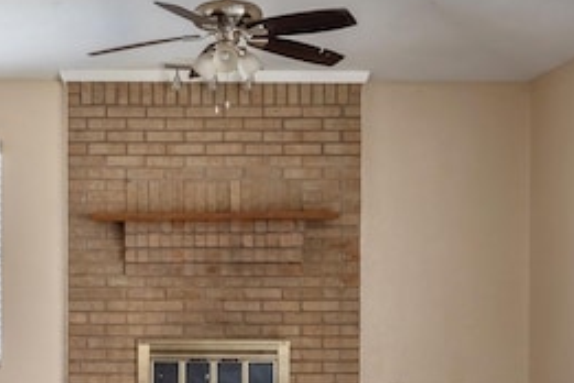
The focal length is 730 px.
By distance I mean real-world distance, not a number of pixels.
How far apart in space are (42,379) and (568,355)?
127 inches

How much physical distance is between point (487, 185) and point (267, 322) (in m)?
1.70

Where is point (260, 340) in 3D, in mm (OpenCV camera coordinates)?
(-180, 963, 4653)

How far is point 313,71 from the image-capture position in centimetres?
479

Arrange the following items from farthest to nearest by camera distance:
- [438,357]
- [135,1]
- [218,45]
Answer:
[438,357] > [135,1] > [218,45]

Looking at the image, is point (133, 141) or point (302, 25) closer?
point (302, 25)

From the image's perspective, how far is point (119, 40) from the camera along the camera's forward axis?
438 cm

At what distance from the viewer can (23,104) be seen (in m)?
4.67

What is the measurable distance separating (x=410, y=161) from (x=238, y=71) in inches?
84.8

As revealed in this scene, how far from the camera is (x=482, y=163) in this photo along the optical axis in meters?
5.02

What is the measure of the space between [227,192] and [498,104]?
6.16 feet

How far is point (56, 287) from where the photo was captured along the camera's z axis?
180 inches

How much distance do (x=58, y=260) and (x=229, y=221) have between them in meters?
1.15

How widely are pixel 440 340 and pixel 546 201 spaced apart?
42.8 inches

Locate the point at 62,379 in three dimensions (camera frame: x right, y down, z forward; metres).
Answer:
(-1.46, 1.22, 4.51)

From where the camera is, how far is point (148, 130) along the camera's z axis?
4.70 meters

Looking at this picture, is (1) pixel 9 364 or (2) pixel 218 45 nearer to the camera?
(2) pixel 218 45

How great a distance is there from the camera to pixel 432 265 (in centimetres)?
491

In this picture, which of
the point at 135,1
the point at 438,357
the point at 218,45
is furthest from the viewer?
the point at 438,357

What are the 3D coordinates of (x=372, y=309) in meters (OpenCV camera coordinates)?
(0.55, 0.78, 4.84)

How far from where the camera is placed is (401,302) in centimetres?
486

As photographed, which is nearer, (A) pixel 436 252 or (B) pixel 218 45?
(B) pixel 218 45

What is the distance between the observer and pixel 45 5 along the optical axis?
13.2 ft
